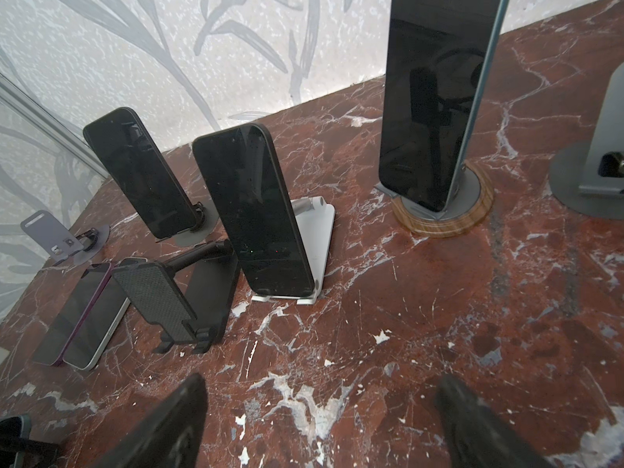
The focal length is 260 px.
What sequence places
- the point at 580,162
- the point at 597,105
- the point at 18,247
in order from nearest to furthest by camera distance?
1. the point at 580,162
2. the point at 597,105
3. the point at 18,247

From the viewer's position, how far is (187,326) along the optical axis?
267 millimetres

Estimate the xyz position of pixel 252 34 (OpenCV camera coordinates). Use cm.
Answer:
(-10.2, -32.0, 45.5)

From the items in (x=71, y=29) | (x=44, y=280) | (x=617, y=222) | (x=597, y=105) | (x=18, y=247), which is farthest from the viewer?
(x=18, y=247)

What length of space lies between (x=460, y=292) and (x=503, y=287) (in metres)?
0.030

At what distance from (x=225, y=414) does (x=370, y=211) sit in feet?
0.766

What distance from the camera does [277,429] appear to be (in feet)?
0.701

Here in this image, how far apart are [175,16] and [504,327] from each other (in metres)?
0.611

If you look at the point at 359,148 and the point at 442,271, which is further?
the point at 359,148

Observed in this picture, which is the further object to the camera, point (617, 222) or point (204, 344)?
point (204, 344)

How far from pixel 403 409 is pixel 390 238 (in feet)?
0.455

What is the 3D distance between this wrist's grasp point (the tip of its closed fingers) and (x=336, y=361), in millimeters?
140

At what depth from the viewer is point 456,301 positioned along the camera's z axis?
21.0 centimetres

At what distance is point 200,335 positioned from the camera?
0.268 metres

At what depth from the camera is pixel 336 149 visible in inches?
14.84

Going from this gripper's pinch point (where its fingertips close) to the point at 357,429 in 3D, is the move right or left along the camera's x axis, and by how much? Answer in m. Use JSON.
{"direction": "right", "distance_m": 0.033}

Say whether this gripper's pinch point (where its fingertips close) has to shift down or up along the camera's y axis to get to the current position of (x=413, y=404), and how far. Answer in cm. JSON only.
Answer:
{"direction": "down", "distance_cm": 6.3}

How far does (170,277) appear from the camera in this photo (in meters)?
0.238

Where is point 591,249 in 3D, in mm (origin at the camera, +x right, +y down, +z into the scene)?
(209, 11, 191)

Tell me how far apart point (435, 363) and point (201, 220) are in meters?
0.353

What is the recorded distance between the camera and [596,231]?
0.196 meters

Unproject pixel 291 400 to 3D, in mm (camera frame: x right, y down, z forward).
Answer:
(-17, 131, 221)

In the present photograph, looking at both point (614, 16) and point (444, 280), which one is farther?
point (614, 16)

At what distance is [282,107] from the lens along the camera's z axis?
1.793 feet

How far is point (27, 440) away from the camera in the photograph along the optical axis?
26.1 centimetres

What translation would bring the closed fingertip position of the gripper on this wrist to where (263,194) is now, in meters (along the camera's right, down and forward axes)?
(-0.039, -0.080, 0.114)

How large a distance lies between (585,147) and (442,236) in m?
0.147
